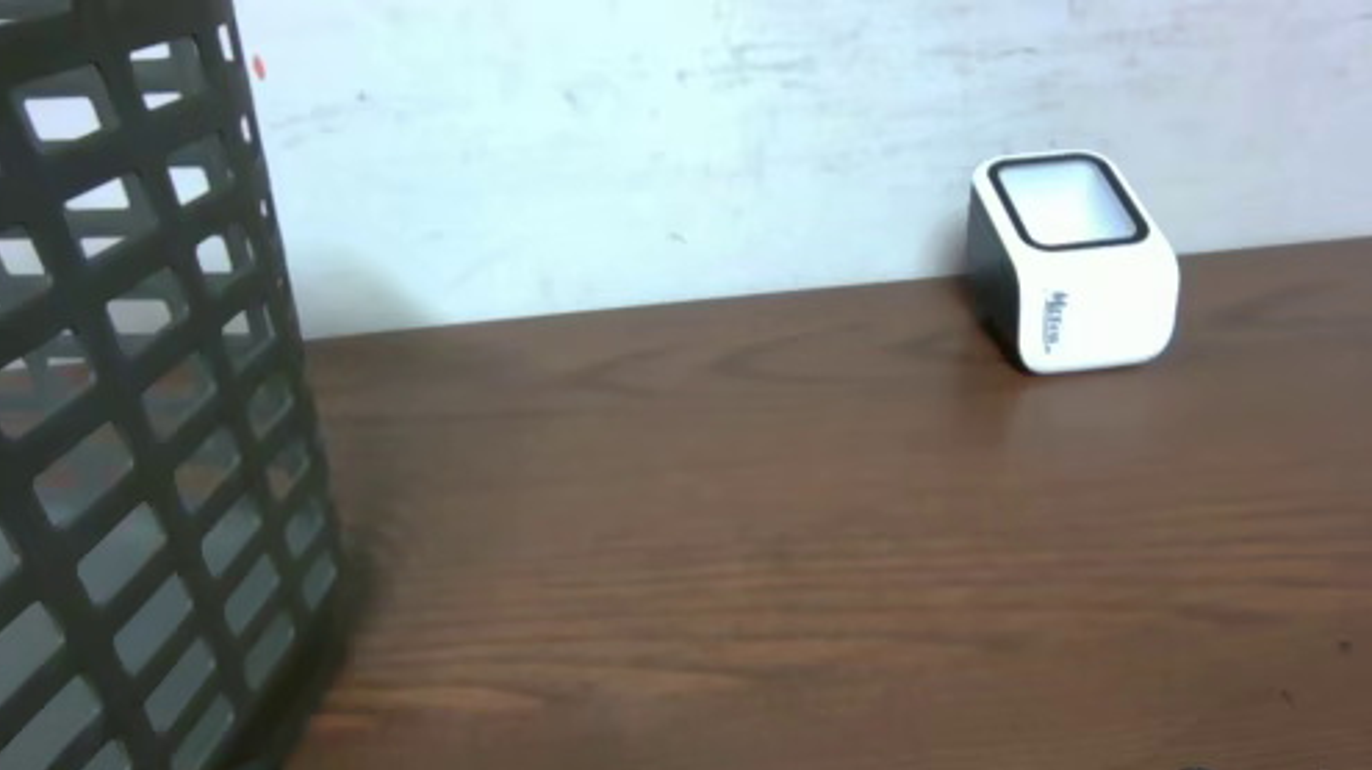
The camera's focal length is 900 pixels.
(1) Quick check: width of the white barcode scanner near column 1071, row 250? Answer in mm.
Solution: About 108 millimetres.
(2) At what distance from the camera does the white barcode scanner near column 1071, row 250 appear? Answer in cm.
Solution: Roughly 45.6 centimetres.
